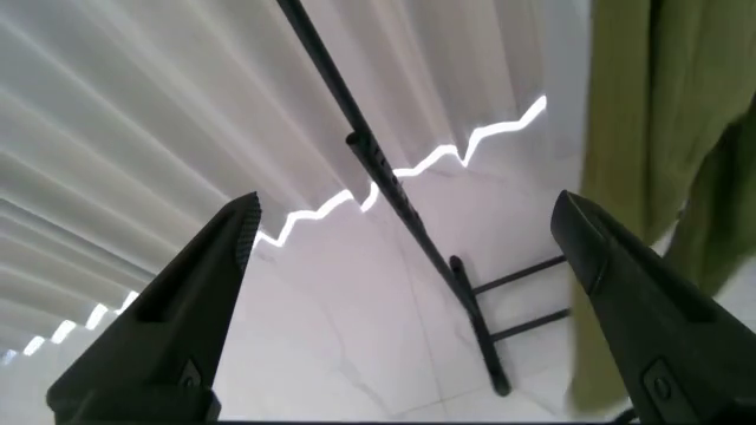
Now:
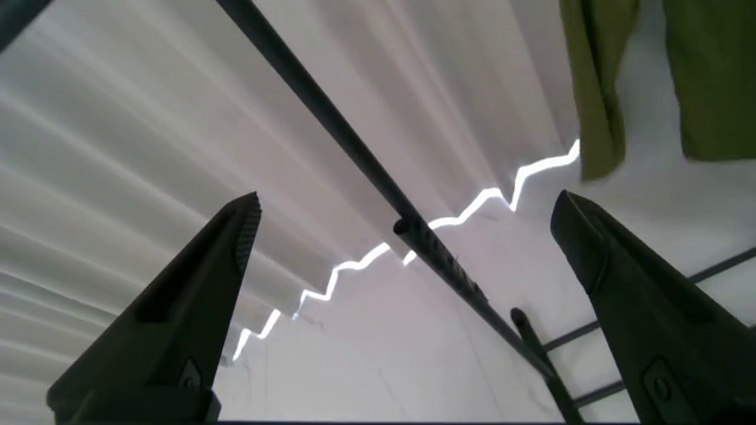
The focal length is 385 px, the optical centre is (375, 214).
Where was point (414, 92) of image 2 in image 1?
[383, 38]
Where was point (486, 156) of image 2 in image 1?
[446, 113]
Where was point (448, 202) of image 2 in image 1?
[406, 152]
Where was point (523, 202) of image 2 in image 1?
[475, 162]
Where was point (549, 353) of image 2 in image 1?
[477, 296]
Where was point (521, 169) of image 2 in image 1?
[476, 130]
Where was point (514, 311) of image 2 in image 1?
[453, 258]
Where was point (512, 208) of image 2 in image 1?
[464, 166]
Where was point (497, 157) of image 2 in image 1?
[457, 115]
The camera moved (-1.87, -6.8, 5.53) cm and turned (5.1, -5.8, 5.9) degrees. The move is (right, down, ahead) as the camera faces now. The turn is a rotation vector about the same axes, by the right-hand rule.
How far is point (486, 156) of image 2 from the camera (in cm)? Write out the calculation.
In image 1: (446, 113)
Lens distortion: small
Without the rotation = (446, 113) rotated by (-5.1, 5.8, -5.9) degrees = (476, 138)
Disparity in y = 138 − 156 = -18 px
Pixels from centre = 138 − 214 = -76 px
Depth = (focal length × move down − pixels from centre × move ahead) / disparity = (385 × (-6.8) − (-76) × 5.53) / (-18) = (-2618 − (-420.28)) / (-18) = -2197.72 / (-18) = 122.1 cm
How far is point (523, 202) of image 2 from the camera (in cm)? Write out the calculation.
In image 1: (475, 162)
Lens distortion: small
Without the rotation = (475, 162) rotated by (-5.1, 5.8, -5.9) degrees = (512, 183)
Disparity in y = 183 − 202 = -19 px
Pixels from centre = 183 − 214 = -31 px
Depth = (focal length × move down − pixels from centre × move ahead) / disparity = (385 × (-6.8) − (-31) × 5.53) / (-19) = (-2618 − (-171.43)) / (-19) = -2446.57 / (-19) = 128.8 cm
